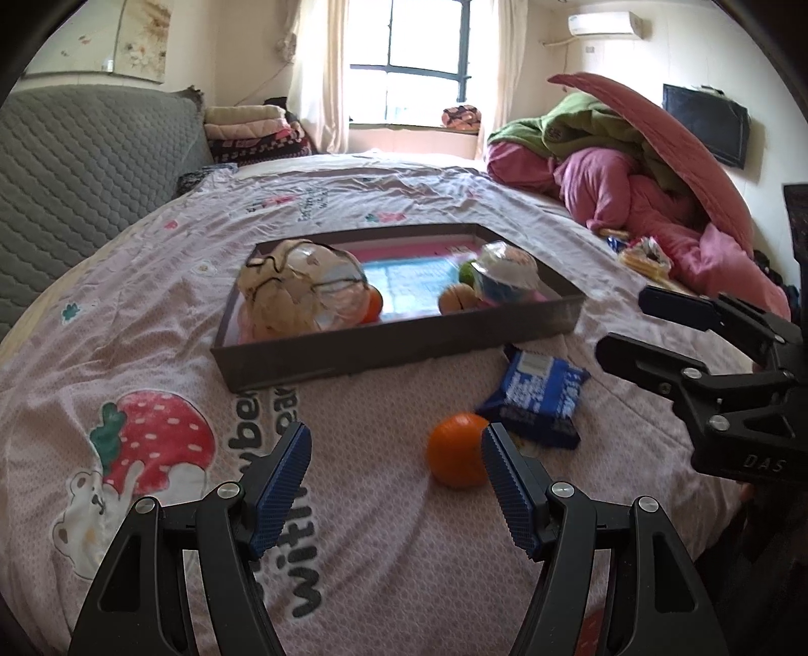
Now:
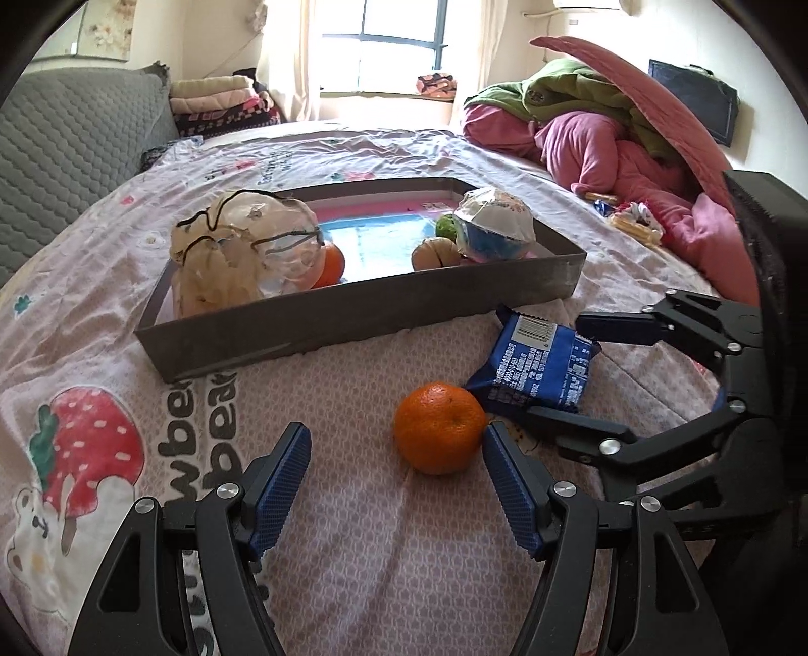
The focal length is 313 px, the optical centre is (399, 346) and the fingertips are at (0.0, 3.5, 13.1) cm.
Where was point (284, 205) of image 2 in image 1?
[337, 256]
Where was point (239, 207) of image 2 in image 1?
[300, 255]
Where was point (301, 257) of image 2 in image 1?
[350, 298]
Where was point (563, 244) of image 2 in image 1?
[567, 287]
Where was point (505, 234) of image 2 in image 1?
[511, 285]
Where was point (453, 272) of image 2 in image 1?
[471, 315]
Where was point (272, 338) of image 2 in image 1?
[325, 362]
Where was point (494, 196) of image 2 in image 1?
[504, 252]
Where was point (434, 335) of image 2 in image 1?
[454, 364]
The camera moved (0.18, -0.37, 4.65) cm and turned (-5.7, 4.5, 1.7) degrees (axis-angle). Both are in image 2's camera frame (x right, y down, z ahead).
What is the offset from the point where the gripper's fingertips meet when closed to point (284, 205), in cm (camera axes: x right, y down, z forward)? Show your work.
In image 1: (337, 256)
Lens distortion: too large to triangulate
Depth ~ 15.7 cm
Right of the camera ~ -6.5 cm
Down from the camera ~ -8.0 cm
From the fingertips = (right, down, depth) - fingertips = (-6.5, -8.0, 15.7) - (0.0, 3.5, 13.1) = (-6.5, -11.5, 2.6) cm
Is that point where the fingertips would close? no
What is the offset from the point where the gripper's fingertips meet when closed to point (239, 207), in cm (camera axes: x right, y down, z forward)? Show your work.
In image 1: (300, 255)
Lens distortion: too large to triangulate
Depth ~ 14.4 cm
Right of the camera ~ -8.9 cm
Down from the camera ~ -7.7 cm
From the fingertips = (right, down, depth) - fingertips = (-8.9, -7.7, 14.4) - (0.0, 3.5, 13.1) = (-8.9, -11.2, 1.3) cm
Is that point where the fingertips would close? no
